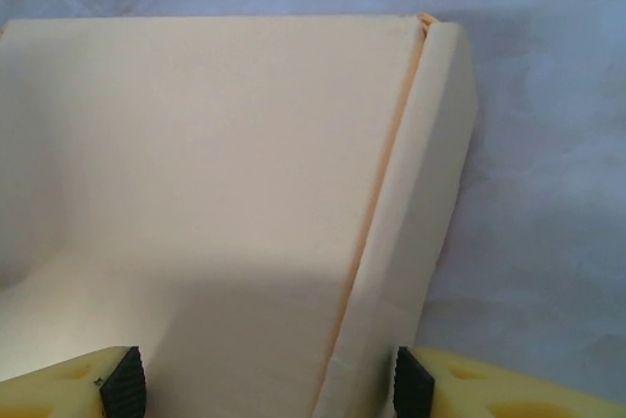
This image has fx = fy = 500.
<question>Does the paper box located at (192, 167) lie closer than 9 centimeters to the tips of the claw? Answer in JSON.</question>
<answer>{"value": true}</answer>
